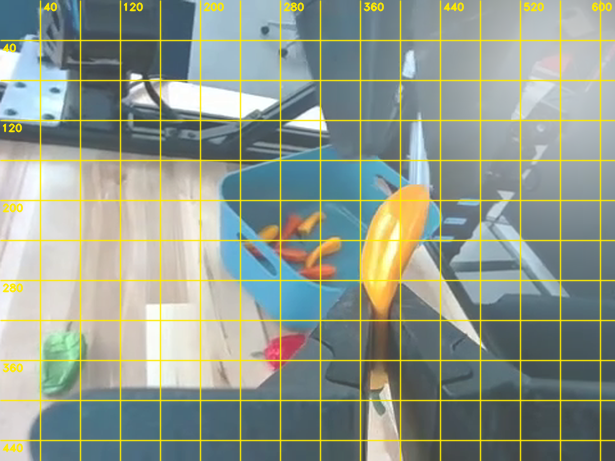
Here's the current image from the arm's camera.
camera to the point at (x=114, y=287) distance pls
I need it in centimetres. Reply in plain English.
34.0 cm or so.
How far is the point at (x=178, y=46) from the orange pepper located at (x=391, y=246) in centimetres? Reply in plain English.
Approximately 136.9 cm.
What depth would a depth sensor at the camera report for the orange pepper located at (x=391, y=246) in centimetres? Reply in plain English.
The depth is 9.9 cm.
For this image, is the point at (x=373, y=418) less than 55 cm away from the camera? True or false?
True.
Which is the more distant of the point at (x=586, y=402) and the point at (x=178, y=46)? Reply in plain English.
The point at (x=178, y=46).
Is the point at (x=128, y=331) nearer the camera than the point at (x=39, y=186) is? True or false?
True.
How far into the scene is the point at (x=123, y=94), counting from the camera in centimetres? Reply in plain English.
Roughly 43.8 cm from the viewpoint.
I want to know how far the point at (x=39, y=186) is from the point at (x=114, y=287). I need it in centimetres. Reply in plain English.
It comes to 13.6 cm.
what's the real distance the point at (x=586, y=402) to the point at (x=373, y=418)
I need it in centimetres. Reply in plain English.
It's about 31.6 cm.
